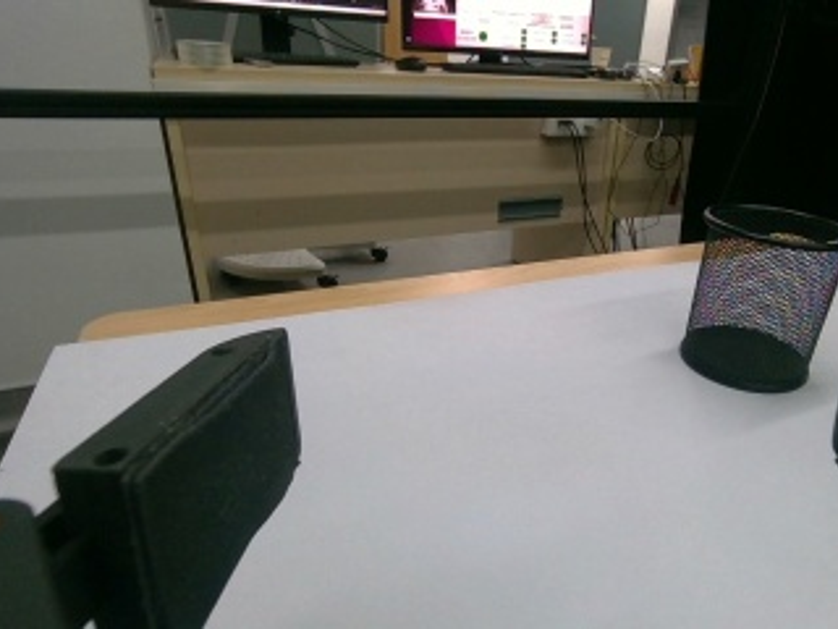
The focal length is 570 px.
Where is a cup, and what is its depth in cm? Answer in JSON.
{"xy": [773, 247], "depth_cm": 31.6}
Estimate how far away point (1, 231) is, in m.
1.129
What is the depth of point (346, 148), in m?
1.393
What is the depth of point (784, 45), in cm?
139.7
